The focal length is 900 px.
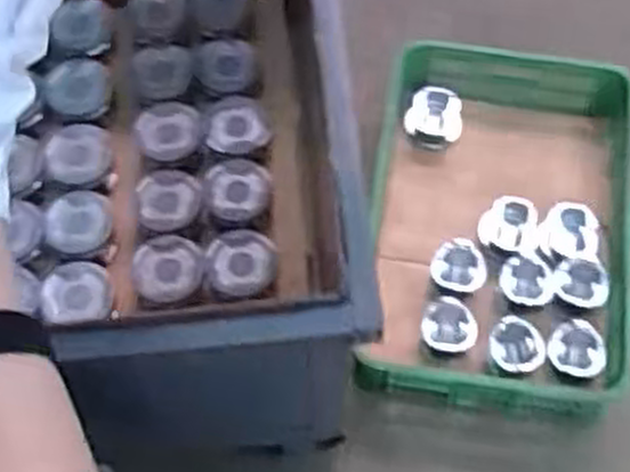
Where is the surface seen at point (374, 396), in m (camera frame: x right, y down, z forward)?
(0.095, 0.254, 1.425)

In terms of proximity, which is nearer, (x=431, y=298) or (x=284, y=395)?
(x=284, y=395)

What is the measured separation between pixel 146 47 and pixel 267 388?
541mm

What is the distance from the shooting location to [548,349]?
1.376 metres

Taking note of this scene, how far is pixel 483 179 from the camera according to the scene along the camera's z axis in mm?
1567

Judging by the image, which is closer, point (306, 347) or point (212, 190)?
point (306, 347)

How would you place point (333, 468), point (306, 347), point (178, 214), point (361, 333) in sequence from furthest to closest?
point (333, 468)
point (178, 214)
point (306, 347)
point (361, 333)

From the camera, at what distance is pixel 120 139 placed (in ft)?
4.207

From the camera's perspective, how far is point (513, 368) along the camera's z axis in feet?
4.497

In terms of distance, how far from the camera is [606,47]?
170.5 cm

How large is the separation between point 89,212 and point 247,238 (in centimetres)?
21.1

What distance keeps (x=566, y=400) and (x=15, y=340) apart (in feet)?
3.521

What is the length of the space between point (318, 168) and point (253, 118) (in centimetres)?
12.4

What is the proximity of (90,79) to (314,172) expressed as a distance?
13.52 inches

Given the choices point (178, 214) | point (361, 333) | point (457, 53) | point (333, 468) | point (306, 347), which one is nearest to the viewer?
point (361, 333)

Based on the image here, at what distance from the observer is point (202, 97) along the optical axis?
1317 millimetres

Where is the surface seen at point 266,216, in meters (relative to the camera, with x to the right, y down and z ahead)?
(-0.066, -0.027, 1.233)

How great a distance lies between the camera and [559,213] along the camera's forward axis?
4.890 ft

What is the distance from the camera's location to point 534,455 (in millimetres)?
1392

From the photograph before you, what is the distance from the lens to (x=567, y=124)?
5.264ft

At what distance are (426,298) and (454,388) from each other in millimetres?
160

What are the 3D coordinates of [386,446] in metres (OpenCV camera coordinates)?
(0.111, 0.329, 1.403)
